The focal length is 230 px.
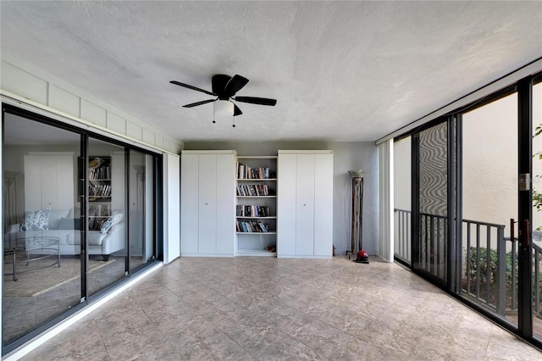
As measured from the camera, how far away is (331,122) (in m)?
3.58

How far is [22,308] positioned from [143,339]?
1.15m

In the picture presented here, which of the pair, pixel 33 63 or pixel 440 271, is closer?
pixel 33 63

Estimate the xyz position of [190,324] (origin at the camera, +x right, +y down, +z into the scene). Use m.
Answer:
(-0.82, 1.48, 2.33)

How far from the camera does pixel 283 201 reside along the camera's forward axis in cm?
462

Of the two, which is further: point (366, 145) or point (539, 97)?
point (366, 145)

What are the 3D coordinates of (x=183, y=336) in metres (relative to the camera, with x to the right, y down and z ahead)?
(-0.83, 1.47, 2.14)

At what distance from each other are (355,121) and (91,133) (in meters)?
3.53

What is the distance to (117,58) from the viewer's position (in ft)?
5.87

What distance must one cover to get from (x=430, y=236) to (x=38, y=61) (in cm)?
484

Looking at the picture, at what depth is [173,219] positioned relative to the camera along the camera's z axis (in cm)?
436

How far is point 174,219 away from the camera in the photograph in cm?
443

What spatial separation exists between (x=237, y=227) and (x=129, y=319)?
2.57 metres

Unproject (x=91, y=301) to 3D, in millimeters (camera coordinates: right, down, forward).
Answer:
(-2073, 1390, 2605)

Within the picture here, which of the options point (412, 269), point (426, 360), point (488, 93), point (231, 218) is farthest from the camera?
point (231, 218)

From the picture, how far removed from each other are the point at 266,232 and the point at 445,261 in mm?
2956

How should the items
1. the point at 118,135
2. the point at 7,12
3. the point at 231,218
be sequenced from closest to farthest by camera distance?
1. the point at 7,12
2. the point at 118,135
3. the point at 231,218

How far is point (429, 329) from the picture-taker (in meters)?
2.24

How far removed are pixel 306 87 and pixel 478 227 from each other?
2747 millimetres

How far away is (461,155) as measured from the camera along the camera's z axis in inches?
112

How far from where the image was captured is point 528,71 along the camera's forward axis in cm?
190

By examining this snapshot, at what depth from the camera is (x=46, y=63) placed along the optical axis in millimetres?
1860

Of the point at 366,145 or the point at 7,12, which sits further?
the point at 366,145
